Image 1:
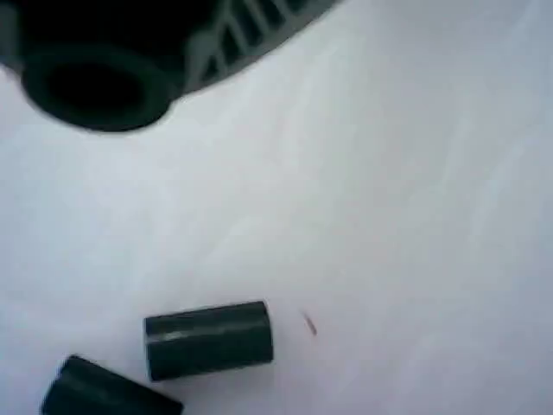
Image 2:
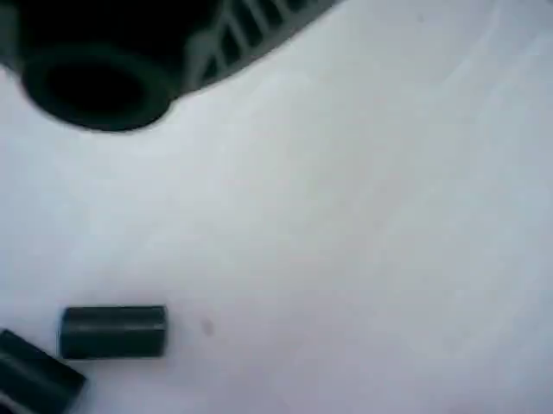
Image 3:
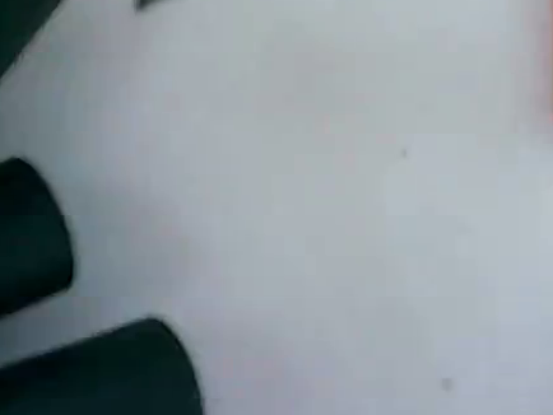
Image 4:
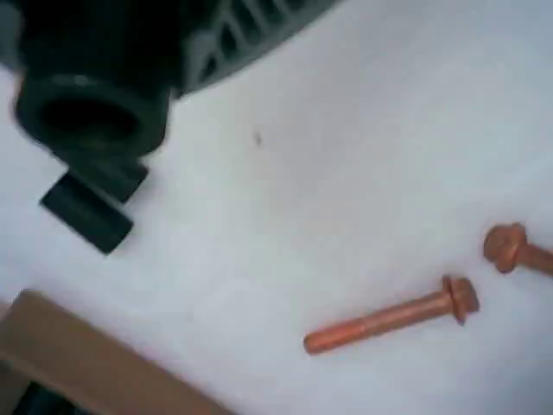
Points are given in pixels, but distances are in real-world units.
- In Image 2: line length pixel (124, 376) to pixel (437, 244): 10 inches
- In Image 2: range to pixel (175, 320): 11 inches
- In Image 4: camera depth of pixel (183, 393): 10 inches
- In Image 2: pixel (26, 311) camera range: 11 inches
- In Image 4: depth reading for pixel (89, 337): 11 inches
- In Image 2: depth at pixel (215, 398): 11 inches
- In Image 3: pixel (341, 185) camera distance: 6 inches
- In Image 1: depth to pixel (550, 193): 11 inches
